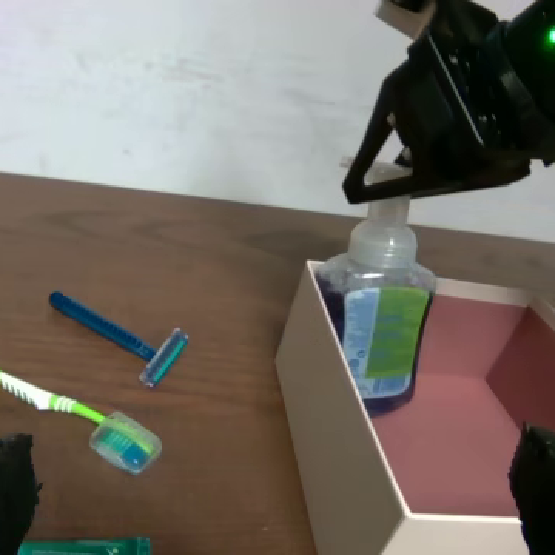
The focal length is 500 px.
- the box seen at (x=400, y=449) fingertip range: 279 millimeters
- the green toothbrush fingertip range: 217 millimeters
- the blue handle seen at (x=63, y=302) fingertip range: 324 millimeters
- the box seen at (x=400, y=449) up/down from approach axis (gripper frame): down 184 millimeters
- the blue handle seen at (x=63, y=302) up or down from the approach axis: down
